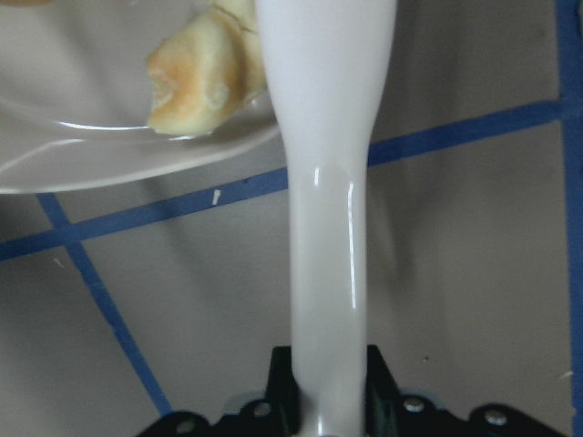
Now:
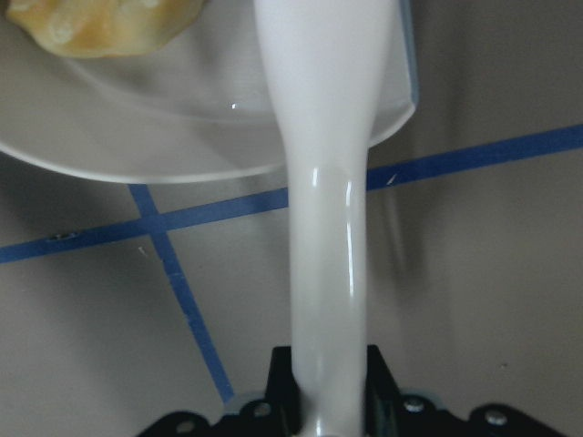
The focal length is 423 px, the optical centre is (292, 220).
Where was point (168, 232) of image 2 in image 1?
[83, 242]
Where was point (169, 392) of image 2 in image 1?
[103, 405]
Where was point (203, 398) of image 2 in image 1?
[138, 409]
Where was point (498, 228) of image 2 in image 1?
[406, 222]
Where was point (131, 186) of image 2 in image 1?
[40, 196]
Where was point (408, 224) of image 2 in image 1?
hidden
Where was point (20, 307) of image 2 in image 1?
out of view
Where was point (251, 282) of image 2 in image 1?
[173, 288]
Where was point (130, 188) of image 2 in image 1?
[39, 198]
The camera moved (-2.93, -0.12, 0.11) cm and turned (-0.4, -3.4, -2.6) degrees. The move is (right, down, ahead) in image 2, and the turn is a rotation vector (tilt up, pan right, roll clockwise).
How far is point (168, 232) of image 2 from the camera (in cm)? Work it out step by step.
Match in image 1: (83, 242)
Lens distortion: small
Without the rotation = (83, 242) rotated by (0.4, 3.4, 2.6) degrees = (113, 230)
Shift in x = 113 − 168 = -55 px
Pixels from centre = 113 − 292 = -179 px
Depth = (focal length × move right − pixels from centre × move ahead) / shift = (423 × (-2.93) − (-179) × 0.11) / (-55) = (-1239.39 − (-19.69)) / (-55) = -1219.7 / (-55) = 22.2 cm
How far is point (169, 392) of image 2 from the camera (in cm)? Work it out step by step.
Match in image 1: (103, 405)
Lens distortion: small
Without the rotation = (103, 405) rotated by (0.4, 3.4, 2.6) degrees = (125, 389)
Shift in x = 125 − 169 = -44 px
Pixels from centre = 125 − 292 = -167 px
Depth = (focal length × move right − pixels from centre × move ahead) / shift = (423 × (-2.93) − (-167) × 0.11) / (-44) = (-1239.39 − (-18.37)) / (-44) = -1221.02 / (-44) = 27.8 cm
